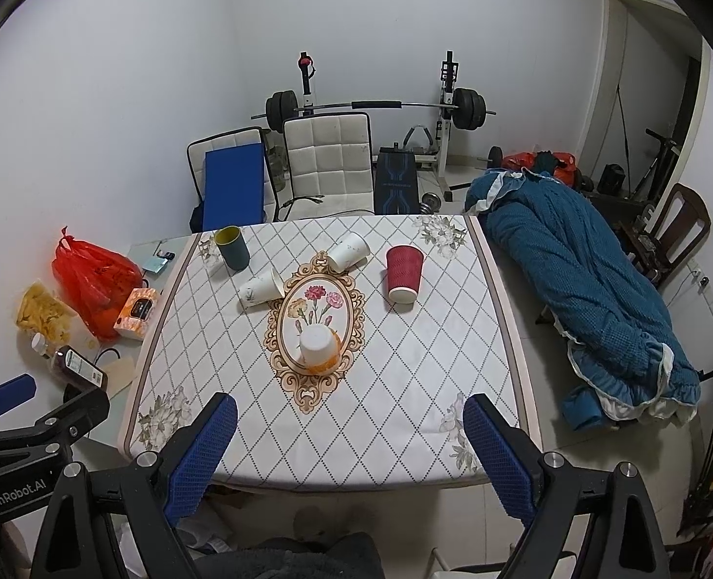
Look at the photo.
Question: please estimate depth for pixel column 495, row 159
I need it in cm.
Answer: Approx. 226.0 cm

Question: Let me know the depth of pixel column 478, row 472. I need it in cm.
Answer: Approx. 42.5 cm

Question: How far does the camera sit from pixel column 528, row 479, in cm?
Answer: Approx. 6.5 cm

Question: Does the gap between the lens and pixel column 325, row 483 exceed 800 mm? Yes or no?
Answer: No

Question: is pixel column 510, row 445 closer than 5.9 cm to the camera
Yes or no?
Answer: No

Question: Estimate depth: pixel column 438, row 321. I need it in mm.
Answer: Approx. 628 mm

